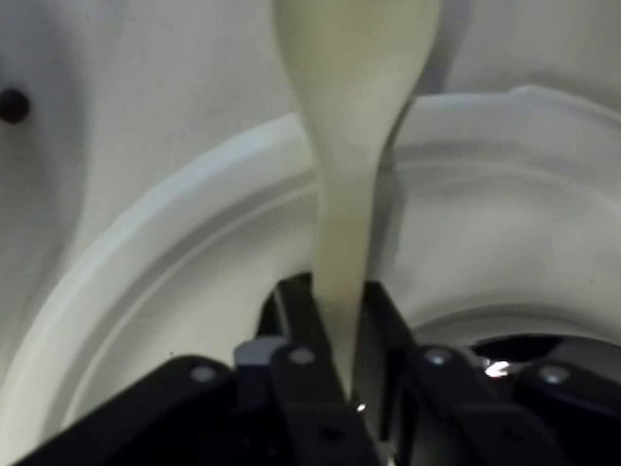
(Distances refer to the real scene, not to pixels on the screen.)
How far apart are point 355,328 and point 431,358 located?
0.036m

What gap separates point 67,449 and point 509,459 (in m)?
0.061

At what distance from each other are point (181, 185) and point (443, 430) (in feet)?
0.246

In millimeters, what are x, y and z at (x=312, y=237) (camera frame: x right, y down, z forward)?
(0, 1, 176)

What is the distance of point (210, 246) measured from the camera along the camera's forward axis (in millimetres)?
163

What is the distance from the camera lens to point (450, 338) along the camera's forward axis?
0.612 feet

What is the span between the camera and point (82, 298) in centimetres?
14.9

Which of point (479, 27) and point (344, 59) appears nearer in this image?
point (344, 59)

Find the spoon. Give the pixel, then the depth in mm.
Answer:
(355, 21), 159 mm

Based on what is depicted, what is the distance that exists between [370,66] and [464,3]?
34mm

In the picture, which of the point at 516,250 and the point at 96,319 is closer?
the point at 96,319

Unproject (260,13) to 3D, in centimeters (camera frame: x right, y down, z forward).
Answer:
(-1.2, -5.1, 16.4)

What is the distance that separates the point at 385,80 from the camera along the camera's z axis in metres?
0.161

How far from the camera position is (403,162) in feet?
0.547

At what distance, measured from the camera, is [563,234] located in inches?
7.49

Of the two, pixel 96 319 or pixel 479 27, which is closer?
pixel 96 319

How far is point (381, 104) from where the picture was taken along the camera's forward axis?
16.0 cm

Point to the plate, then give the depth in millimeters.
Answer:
(584, 211), 185 millimeters

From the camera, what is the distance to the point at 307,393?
115 mm
